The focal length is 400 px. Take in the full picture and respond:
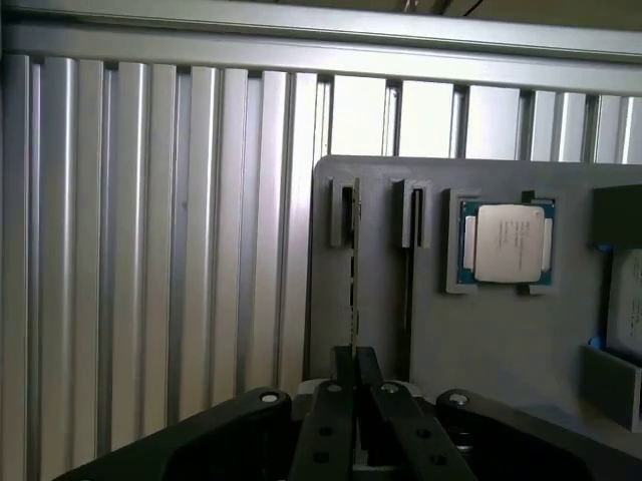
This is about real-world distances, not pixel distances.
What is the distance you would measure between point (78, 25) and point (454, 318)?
26.6 cm

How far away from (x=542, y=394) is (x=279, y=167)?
20.3cm

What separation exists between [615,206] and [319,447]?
213 mm

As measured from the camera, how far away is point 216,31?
22.1 centimetres

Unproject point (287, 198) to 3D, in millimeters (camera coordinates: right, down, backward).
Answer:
(-19, -27, -226)

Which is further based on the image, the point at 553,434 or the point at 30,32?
the point at 30,32

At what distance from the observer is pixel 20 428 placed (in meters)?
0.225

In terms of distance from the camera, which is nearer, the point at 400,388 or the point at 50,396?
the point at 400,388

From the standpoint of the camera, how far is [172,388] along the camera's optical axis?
0.753 feet

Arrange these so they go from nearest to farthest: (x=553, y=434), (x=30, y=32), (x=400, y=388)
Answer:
(x=553, y=434), (x=400, y=388), (x=30, y=32)

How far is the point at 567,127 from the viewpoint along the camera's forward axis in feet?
0.757

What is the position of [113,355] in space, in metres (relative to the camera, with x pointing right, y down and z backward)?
(-0.119, 0.063, -0.226)

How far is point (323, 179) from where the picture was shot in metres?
0.222

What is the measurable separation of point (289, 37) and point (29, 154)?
16.0 centimetres

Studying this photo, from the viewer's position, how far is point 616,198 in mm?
207

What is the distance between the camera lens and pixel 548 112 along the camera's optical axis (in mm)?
230

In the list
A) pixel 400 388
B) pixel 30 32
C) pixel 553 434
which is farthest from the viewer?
pixel 30 32

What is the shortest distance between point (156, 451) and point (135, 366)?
0.553 ft

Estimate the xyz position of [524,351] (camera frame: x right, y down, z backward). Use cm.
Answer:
(11.9, 6.2, -22.8)

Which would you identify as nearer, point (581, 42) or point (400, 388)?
point (400, 388)

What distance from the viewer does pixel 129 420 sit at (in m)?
0.228

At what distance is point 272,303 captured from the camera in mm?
229

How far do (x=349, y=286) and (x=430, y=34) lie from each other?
0.150m
